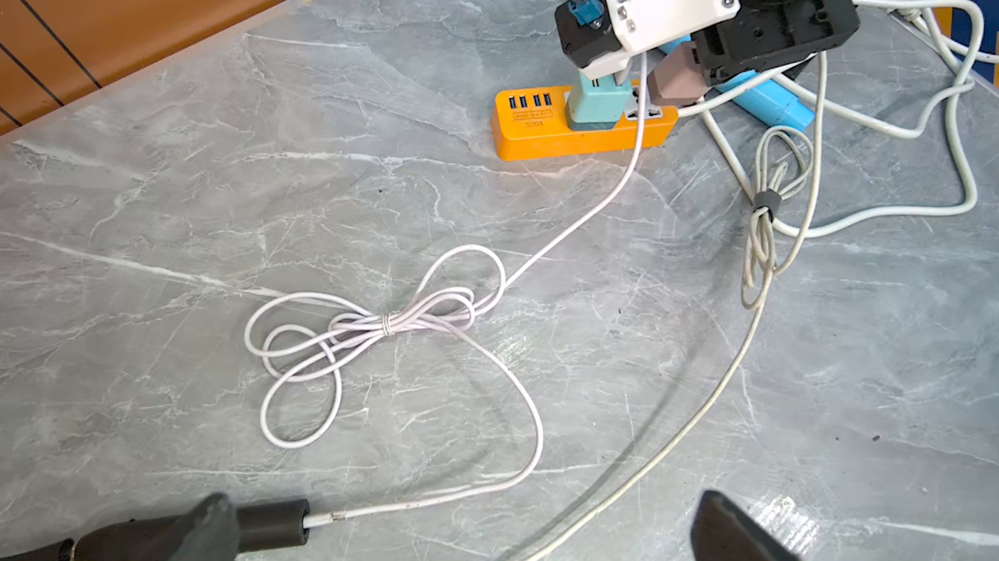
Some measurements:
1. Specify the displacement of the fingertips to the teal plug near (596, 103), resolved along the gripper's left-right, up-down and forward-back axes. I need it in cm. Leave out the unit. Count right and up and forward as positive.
[10.1, 1.9, 31.5]
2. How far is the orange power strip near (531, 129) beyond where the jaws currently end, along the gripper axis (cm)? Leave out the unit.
33.7
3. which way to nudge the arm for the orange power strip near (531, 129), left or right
right
